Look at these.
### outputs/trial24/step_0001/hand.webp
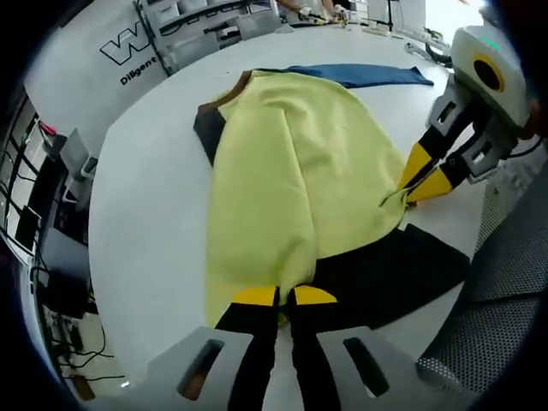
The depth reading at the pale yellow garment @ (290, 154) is 16.9 cm.
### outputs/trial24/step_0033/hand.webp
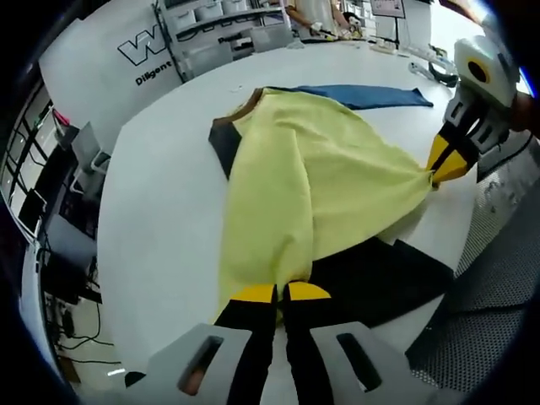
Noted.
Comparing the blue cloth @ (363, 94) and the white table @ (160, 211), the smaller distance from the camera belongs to the white table.
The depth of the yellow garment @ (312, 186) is 16.9 cm.
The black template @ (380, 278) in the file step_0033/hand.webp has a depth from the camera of 12.4 cm.
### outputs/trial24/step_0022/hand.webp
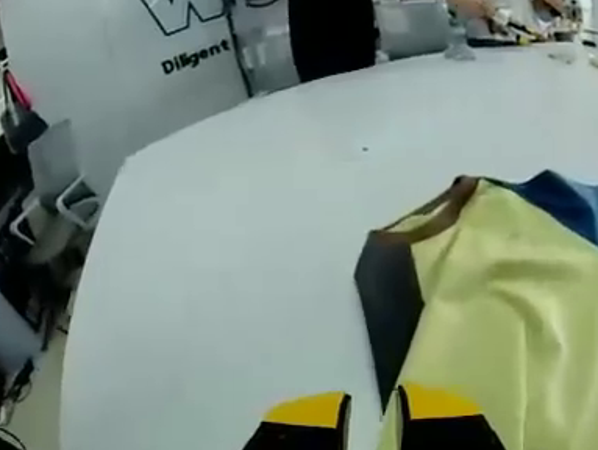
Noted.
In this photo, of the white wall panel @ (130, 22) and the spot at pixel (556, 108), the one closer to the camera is the spot at pixel (556, 108).
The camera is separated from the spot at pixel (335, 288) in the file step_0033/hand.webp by 12.9 cm.
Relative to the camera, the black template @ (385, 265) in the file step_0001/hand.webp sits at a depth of 11.5 cm.
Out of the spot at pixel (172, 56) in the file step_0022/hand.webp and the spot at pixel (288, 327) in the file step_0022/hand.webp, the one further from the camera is the spot at pixel (172, 56) in the file step_0022/hand.webp.
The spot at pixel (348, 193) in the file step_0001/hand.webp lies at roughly 14.8 cm from the camera.
